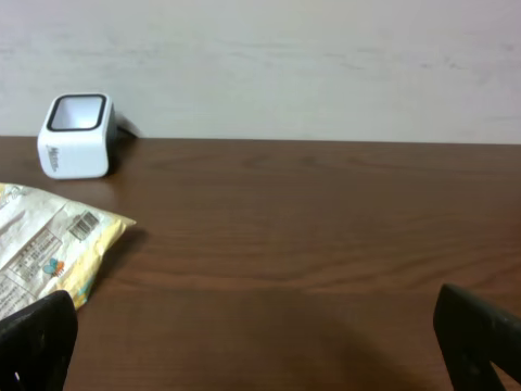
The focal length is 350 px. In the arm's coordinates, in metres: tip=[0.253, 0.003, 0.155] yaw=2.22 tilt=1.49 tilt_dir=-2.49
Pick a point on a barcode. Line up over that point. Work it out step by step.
Barcode: at (80, 229)
Going straight down, the gripper lands: below the picture
Gap right in the picture: about -0.140 m
Gap up in the picture: about 0.170 m
Picture right, in the arm's axes = (cos(yaw), sin(yaw)) = (cos(2.22), sin(2.22)) = (-0.605, 0.797)
Picture up, in the arm's axes = (-sin(yaw), cos(yaw)) = (-0.797, -0.605)
Move = gap right * picture right + gap up * picture up = -0.140 * (-0.605, 0.797) + 0.170 * (-0.797, -0.605) = (-0.051, -0.214) m
New position = tip + move = (0.253, 0.003) + (-0.051, -0.214) = (0.202, -0.211) m
Length of the move = sqrt((-0.051)^2 + (-0.214)^2) = 0.220 m
Lined up already (within 0.02 m)? 0.220 >= 0.02, so no
